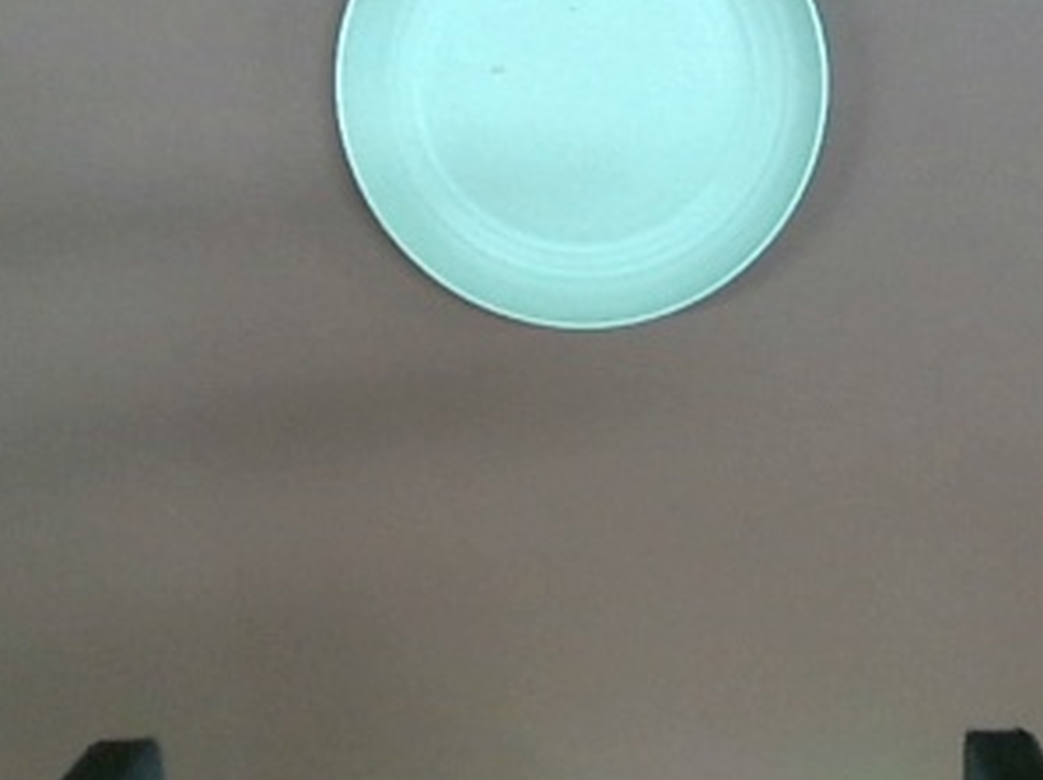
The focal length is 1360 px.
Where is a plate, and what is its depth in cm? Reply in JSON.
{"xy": [582, 47], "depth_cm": 63.5}
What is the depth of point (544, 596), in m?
0.709
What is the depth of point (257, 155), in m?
0.648
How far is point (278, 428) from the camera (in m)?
0.683
